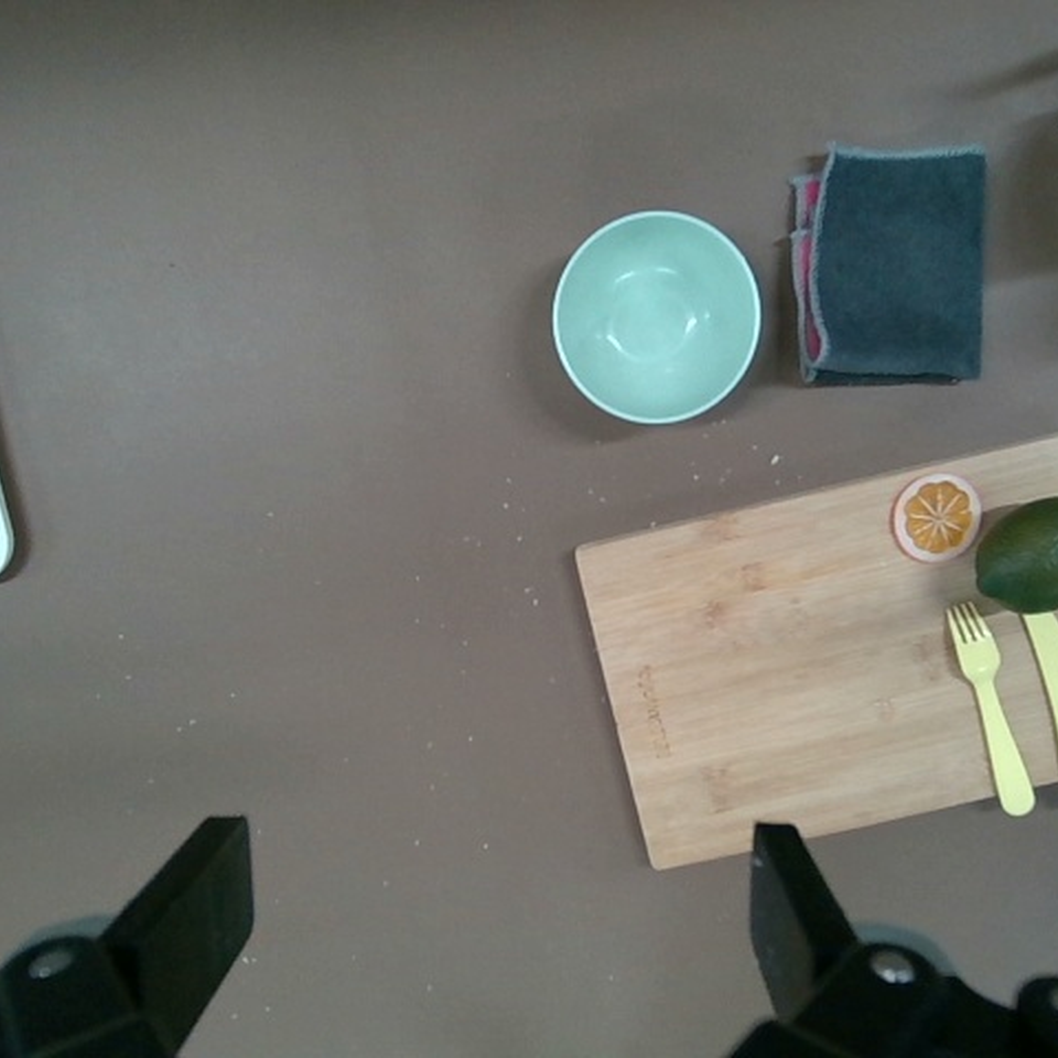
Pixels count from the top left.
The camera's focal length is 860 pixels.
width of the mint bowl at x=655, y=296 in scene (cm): 12
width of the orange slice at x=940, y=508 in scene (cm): 6
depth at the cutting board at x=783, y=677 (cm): 57
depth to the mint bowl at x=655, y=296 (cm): 52
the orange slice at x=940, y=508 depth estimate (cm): 54
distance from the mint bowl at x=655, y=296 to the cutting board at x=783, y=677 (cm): 26
